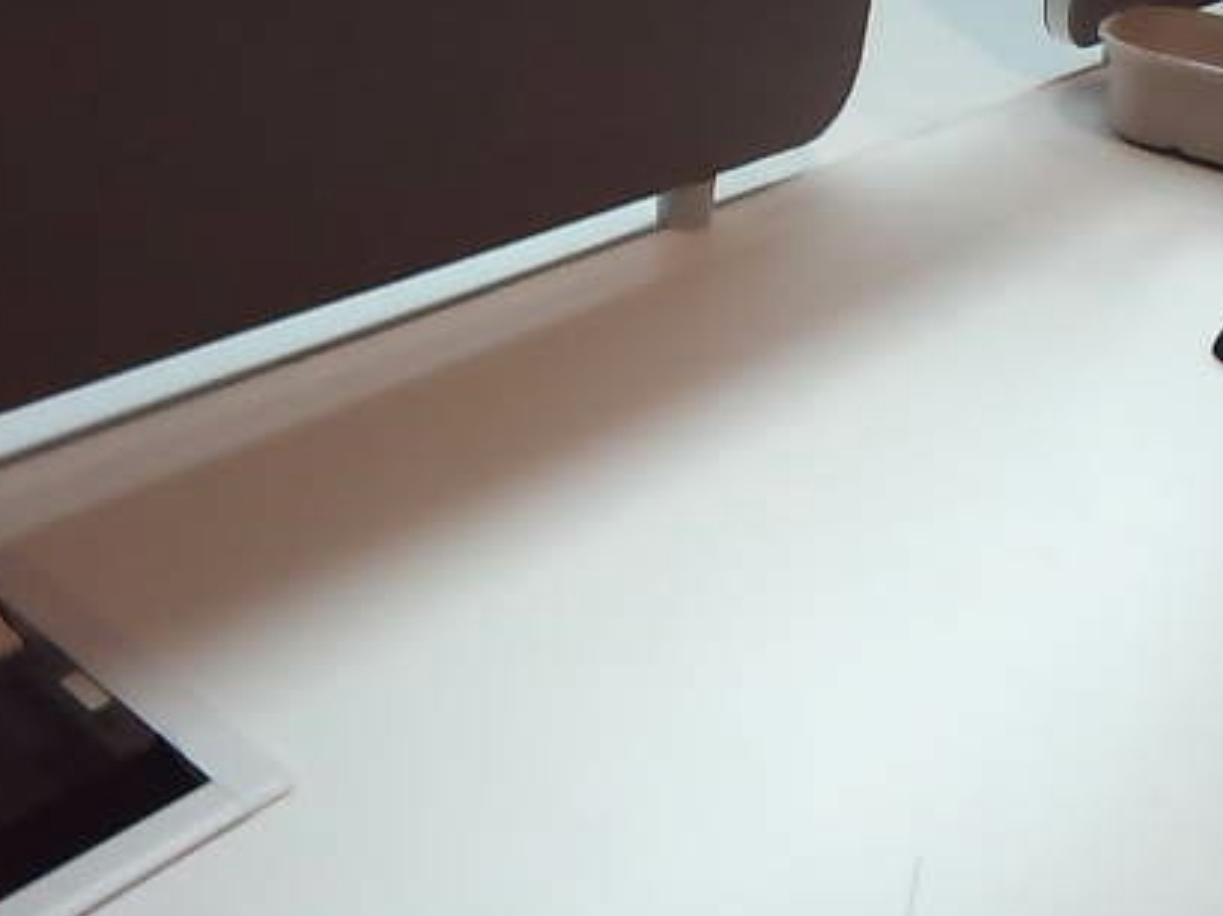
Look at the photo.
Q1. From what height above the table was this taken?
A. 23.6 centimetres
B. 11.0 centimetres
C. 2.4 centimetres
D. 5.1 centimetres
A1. A

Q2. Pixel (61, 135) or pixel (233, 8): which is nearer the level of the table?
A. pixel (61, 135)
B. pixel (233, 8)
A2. A

